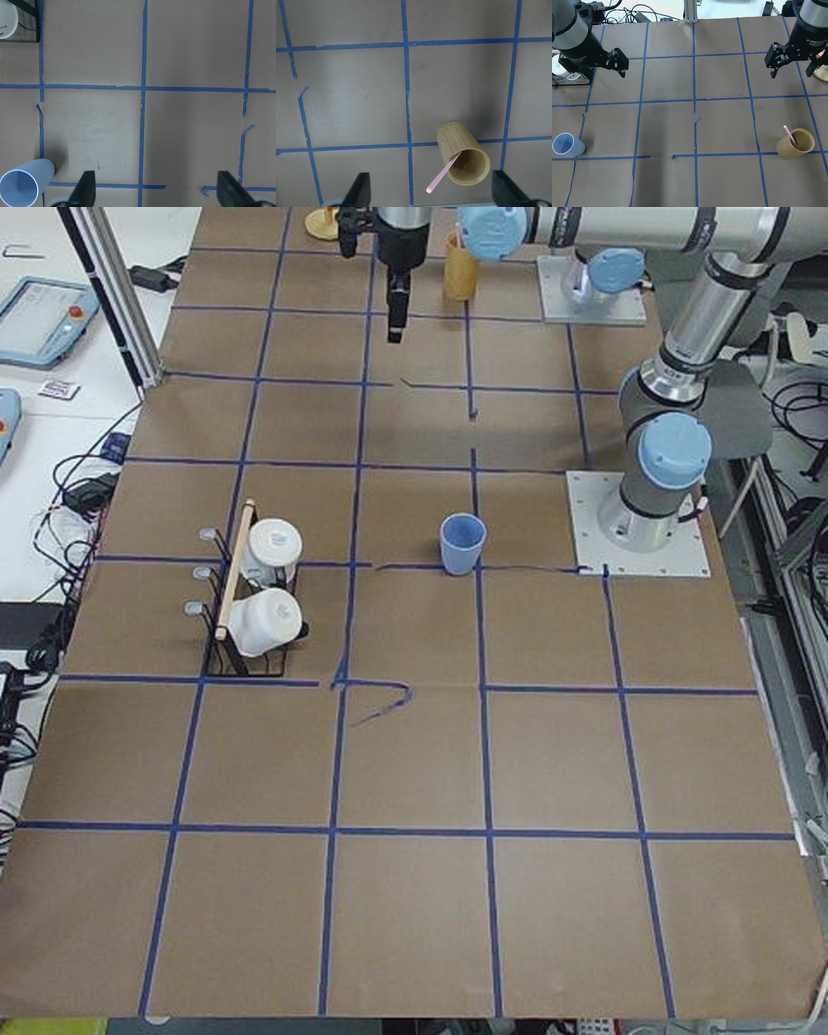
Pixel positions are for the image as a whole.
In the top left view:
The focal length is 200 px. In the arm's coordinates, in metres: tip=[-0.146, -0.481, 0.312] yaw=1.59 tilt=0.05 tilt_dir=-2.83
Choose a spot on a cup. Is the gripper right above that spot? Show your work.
Cup: pixel (28, 182)
Where the gripper would land: (146, 120)
Gap right in the picture ≈ -0.268 m
Gap up in the picture ≈ -0.133 m
Picture right, in the arm's axes = (cos(yaw), sin(yaw)) = (cos(1.59), sin(1.59)) = (-0.019, 1.000)
Picture up, in the arm's axes = (-sin(yaw), cos(yaw)) = (-1.000, -0.019)
Move = gap right × picture right + gap up × picture up = -0.268 × (-0.019, 1.000) + (-0.133) × (-1.000, -0.019) = (0.138, -0.265) m
Goal = tip + move = (-0.146, -0.481) + (0.138, -0.265) = (-0.008, -0.746) m
Length of the move = √(0.138² + (-0.265)²) = 0.299 m
Lined up (within 0.02 m)? 0.299 ≥ 0.02, so no
